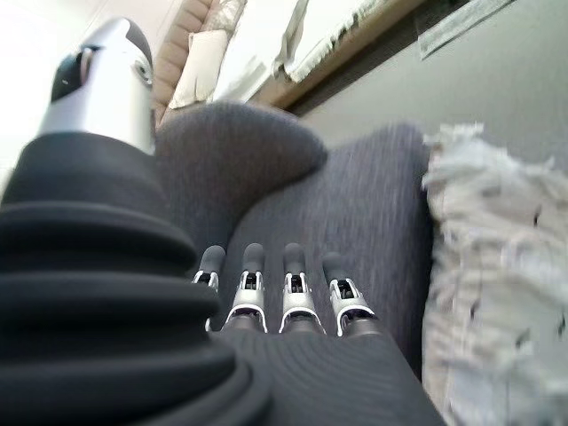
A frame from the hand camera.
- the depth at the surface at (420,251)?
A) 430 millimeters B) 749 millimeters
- A
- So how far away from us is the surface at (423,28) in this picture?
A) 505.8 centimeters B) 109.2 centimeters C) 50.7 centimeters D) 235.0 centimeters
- B
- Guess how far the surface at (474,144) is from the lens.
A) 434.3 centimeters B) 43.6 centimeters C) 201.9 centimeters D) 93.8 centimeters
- B
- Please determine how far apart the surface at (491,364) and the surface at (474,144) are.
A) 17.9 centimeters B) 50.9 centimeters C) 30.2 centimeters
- C
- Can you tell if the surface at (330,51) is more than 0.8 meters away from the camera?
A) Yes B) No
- A
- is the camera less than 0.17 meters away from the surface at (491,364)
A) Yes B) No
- B
